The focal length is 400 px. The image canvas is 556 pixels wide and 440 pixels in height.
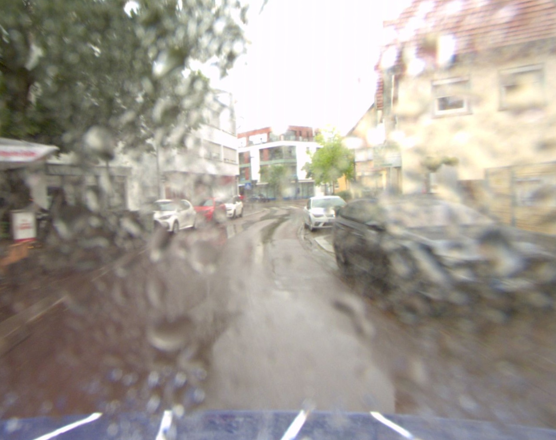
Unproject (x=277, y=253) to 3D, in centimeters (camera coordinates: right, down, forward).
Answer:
(-18, 90, 1130)

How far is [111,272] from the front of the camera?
827 centimetres

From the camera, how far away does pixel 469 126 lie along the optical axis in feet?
52.1

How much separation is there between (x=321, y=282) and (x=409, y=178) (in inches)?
387

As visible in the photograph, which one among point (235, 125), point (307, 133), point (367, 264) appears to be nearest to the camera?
point (367, 264)

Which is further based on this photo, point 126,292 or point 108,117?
point 108,117

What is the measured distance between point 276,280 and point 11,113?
6904 millimetres

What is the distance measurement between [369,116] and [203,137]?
98.8 ft

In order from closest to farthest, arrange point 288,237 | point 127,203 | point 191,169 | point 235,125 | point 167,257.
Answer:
point 167,257 → point 288,237 → point 127,203 → point 191,169 → point 235,125

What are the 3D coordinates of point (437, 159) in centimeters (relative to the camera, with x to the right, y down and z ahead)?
(508, -209, 1573)

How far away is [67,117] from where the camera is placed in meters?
10.2

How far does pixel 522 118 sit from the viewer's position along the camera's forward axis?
15529 mm

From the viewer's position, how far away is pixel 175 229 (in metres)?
16.1

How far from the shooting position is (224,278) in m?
7.92

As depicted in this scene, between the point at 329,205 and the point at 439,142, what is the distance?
14.3 feet

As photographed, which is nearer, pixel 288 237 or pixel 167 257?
pixel 167 257

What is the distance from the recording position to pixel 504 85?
15606mm

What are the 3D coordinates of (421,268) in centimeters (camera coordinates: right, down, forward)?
(162, 58, 557)

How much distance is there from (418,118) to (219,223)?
35.3 ft

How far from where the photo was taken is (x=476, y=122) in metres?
15.8

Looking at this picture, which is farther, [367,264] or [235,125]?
[235,125]

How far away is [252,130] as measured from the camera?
7526 centimetres

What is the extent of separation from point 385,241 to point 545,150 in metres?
11.3
